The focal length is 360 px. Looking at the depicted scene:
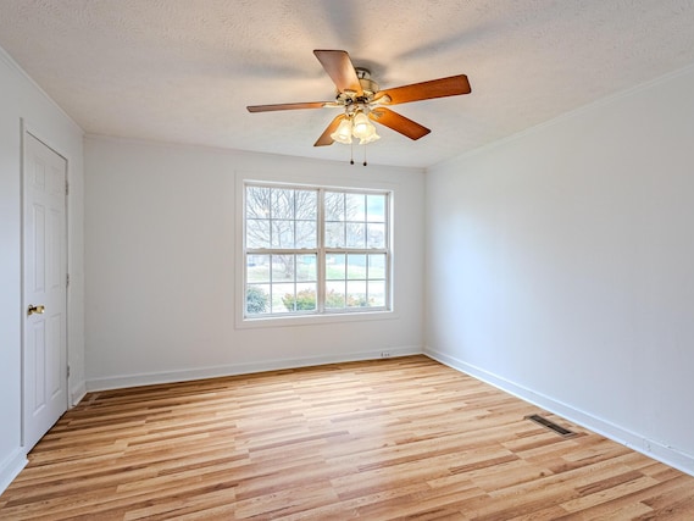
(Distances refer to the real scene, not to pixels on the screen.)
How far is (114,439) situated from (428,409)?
2.38 metres

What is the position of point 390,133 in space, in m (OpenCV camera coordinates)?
(0.40, -1.15, 3.32)

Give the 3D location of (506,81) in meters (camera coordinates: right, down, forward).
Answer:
(1.03, -1.16, 2.37)

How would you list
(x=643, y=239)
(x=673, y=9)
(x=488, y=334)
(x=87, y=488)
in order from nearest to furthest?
(x=673, y=9)
(x=87, y=488)
(x=643, y=239)
(x=488, y=334)

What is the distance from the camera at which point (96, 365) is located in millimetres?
3400

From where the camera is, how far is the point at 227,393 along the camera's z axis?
11.0 ft

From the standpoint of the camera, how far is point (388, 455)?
2361 millimetres

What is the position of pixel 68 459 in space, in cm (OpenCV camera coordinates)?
(-175, 125, 226)

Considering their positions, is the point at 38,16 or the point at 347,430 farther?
the point at 347,430

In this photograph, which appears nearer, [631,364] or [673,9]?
[673,9]

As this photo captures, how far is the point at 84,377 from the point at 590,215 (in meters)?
4.53

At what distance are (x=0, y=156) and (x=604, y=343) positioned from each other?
13.2 ft

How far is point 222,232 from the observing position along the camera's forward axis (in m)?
3.82

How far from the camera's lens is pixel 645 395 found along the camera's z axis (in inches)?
96.6

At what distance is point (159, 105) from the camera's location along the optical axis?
270 centimetres

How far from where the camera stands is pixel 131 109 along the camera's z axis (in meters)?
2.76

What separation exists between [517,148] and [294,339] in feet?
9.83

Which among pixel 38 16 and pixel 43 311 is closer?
pixel 38 16

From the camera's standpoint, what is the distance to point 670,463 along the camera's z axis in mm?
2307

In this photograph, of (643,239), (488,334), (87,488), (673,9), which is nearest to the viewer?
(673,9)

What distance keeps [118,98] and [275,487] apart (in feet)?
9.10

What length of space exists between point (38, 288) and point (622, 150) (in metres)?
4.14

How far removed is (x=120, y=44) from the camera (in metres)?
1.93
